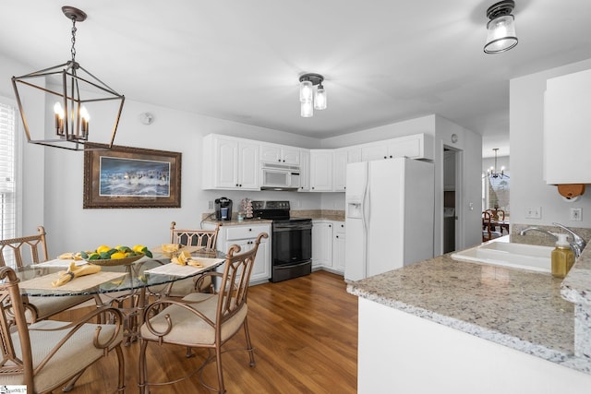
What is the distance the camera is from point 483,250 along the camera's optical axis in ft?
6.35

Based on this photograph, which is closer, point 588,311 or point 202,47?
point 588,311

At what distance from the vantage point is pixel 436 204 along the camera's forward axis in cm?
401

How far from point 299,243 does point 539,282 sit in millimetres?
3365

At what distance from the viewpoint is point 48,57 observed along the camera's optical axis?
7.99 feet

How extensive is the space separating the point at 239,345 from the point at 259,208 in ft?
8.00

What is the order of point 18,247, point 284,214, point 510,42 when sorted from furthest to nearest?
point 284,214 > point 18,247 > point 510,42

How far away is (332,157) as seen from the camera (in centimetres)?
488

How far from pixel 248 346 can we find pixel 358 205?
95.2 inches

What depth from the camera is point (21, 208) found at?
2.59 m

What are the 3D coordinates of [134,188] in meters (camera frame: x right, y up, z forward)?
(-2.00, 0.10, 3.50)

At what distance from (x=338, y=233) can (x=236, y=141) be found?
6.99 feet

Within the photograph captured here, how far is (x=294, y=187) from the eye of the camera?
15.6 feet

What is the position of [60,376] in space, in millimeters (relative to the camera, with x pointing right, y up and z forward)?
(-1069, -819, 1283)

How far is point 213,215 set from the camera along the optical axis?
13.7ft

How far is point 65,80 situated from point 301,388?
7.11ft

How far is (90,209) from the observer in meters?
3.24

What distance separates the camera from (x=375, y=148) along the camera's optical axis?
4.23 m

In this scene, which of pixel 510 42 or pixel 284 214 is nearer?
pixel 510 42

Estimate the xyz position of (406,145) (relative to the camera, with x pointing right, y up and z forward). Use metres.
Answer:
(1.53, 0.71, 3.89)

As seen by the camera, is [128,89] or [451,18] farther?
[128,89]

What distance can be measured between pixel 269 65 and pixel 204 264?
70.6 inches

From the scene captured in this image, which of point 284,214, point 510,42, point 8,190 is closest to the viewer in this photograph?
point 510,42
